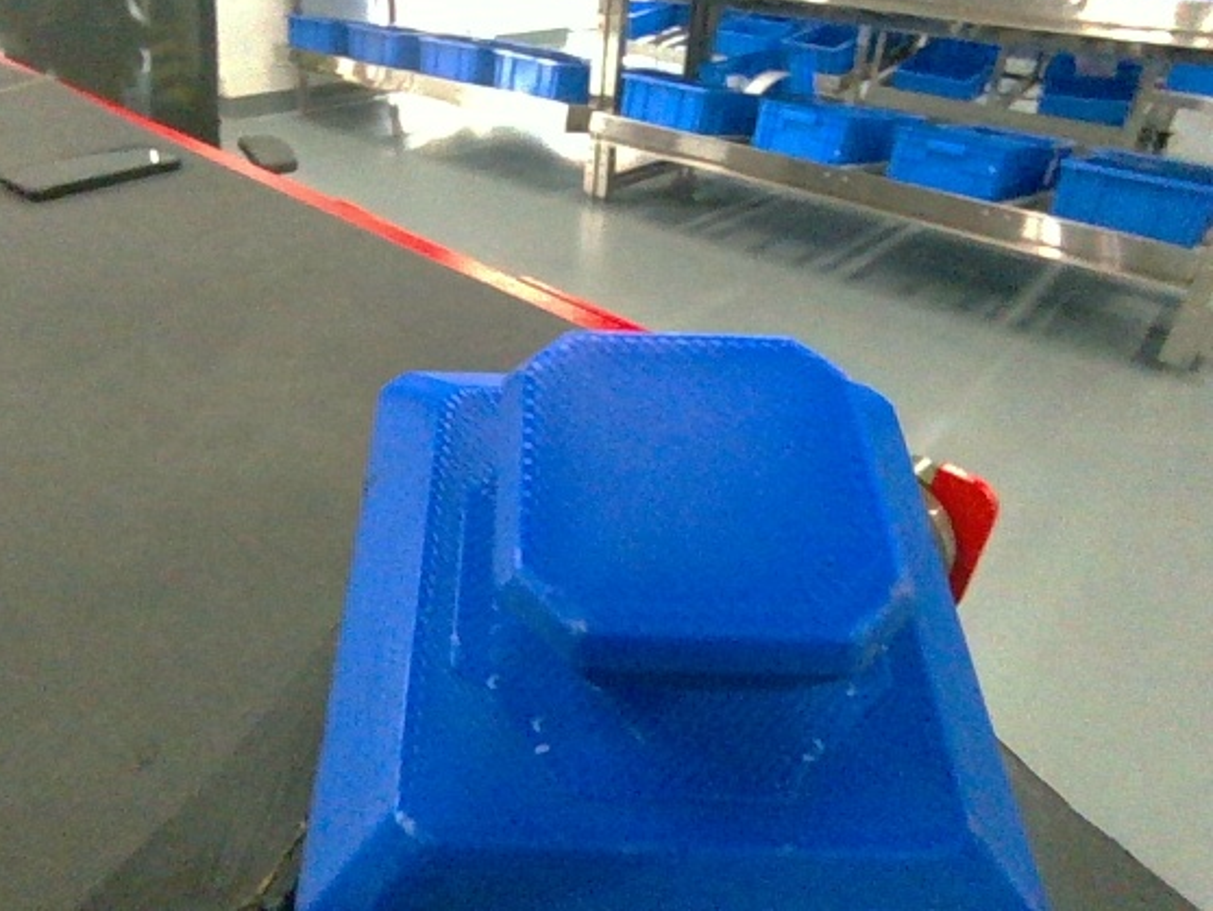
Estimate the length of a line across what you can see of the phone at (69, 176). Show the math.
Real size: about 17.5 cm
Opposite edges: (9, 189), (178, 155)
Size in pixels = sqrt((178 - 9)^2 + (189 - 155)^2) = 172 px
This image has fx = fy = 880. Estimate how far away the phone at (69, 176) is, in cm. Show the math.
Depth = focal length * real size / size in pixels = 880 * 17.5 / 172 = 89.5 cm
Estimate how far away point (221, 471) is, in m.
0.478
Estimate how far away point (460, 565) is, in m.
0.067
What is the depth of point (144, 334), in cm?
62.3
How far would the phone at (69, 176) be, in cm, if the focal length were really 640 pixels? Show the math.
Depth = focal length * real size / size in pixels = 640 * 17.5 / 172 = 65.1 cm
